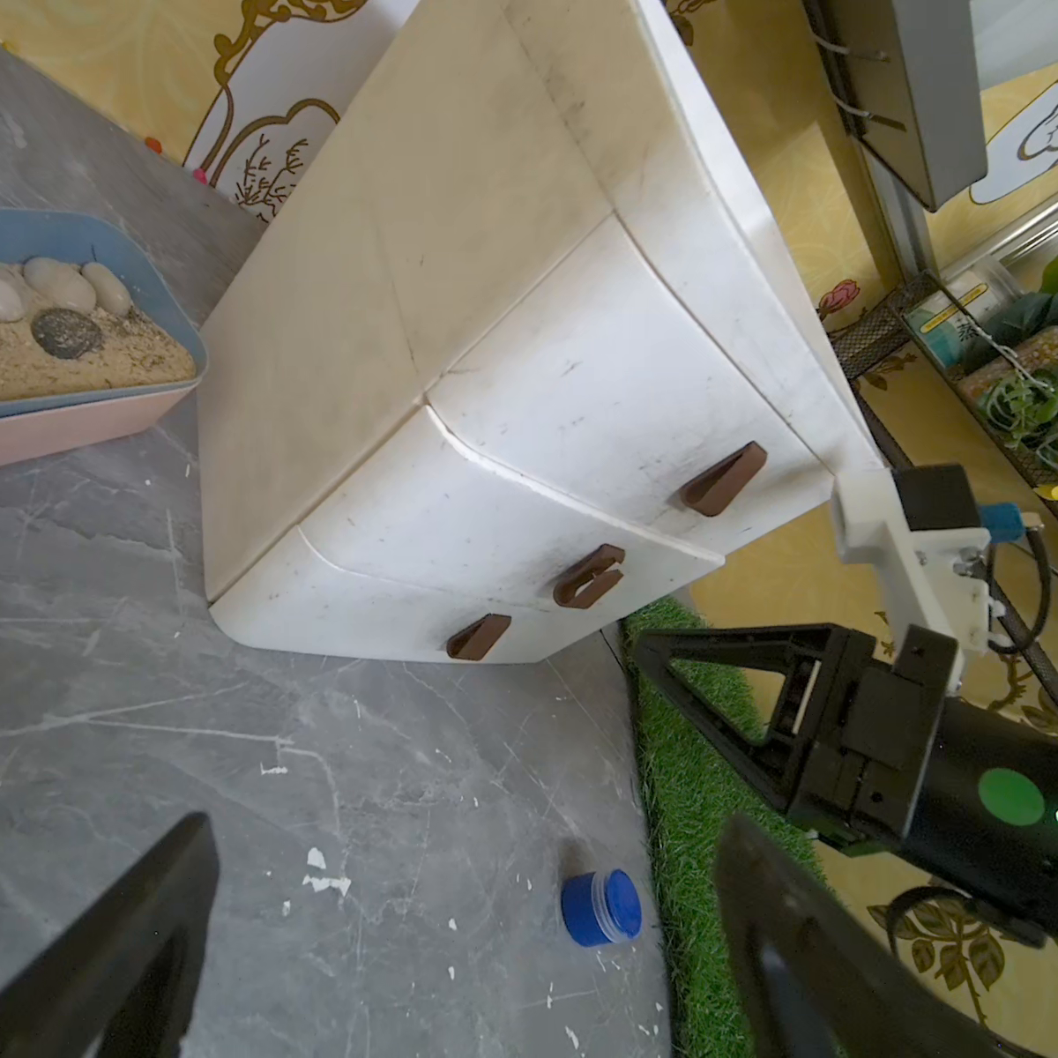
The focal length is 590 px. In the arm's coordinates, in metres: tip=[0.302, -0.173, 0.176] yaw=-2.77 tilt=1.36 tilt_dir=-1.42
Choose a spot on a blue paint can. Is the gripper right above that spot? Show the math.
Blue paint can: pixel (597, 897)
Where the gripper would land: (61, 992)
Offset right in the image ≈ 0.248 m
Offset up in the image ≈ 0.062 m
Image right, in the arm's axes = (cos(yaw), sin(yaw)) = (cos(-2.77), sin(-2.77)) = (-0.932, -0.363)
Image up, in the arm's axes = (-sin(yaw), cos(yaw)) = (0.363, -0.932)
Move = offset right × image right + offset up × image up = 0.248 × (-0.932, -0.363) + 0.062 × (0.363, -0.932) = (-0.209, -0.148) m
New position = tip + move = (0.302, -0.173) + (-0.209, -0.148) = (0.093, -0.321) m
Distance to move = √((-0.209)² + (-0.148)²) = 0.256 m
Lined up (within 0.02 m)? 0.256 ≥ 0.02, so no
